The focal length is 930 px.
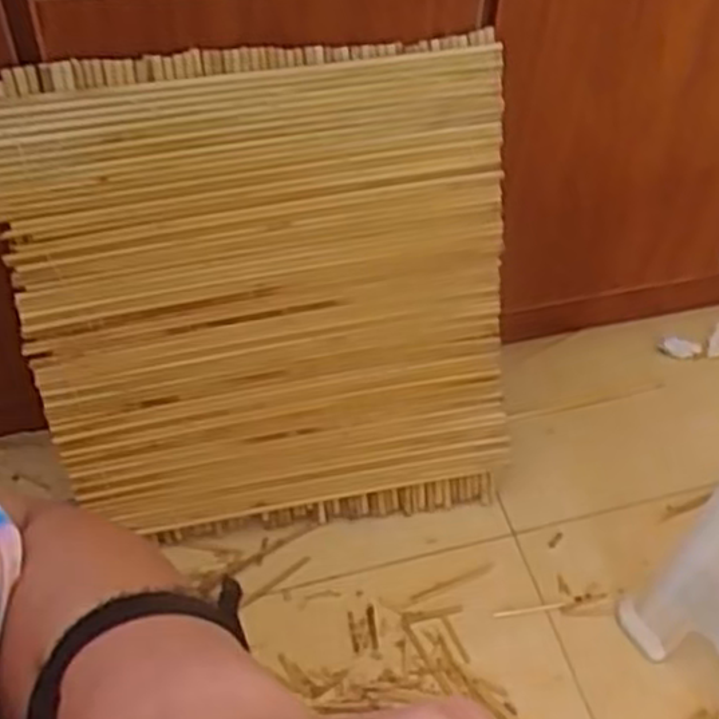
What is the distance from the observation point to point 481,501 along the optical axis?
1.061m

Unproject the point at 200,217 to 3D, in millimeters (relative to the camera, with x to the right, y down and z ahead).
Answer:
(-144, -129, 850)

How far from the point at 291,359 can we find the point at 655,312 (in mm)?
589

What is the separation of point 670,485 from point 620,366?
17.7 cm

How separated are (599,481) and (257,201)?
1.848 ft

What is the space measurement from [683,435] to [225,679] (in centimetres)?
99.3

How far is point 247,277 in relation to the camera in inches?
35.09

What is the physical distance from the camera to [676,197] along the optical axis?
1037mm

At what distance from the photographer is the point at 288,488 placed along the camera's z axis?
1013mm

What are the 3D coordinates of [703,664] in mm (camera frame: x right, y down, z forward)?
(354, 314, 943)

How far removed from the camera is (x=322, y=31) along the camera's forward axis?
31.90 inches

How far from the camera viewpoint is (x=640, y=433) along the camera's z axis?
1.152 metres

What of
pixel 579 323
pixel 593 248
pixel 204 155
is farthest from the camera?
pixel 579 323

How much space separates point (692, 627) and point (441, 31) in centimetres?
61.6

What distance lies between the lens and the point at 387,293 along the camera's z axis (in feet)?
3.064

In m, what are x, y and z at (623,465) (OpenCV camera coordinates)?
(0.327, 0.131, 1.136)

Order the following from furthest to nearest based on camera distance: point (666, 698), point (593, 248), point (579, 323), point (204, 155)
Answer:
1. point (579, 323)
2. point (593, 248)
3. point (666, 698)
4. point (204, 155)

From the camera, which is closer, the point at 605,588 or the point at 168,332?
the point at 168,332

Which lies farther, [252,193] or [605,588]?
[605,588]

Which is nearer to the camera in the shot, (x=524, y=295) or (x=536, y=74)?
(x=536, y=74)

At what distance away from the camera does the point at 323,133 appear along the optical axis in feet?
2.768

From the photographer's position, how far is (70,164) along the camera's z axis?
0.790 metres

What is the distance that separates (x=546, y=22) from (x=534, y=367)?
46.9 cm
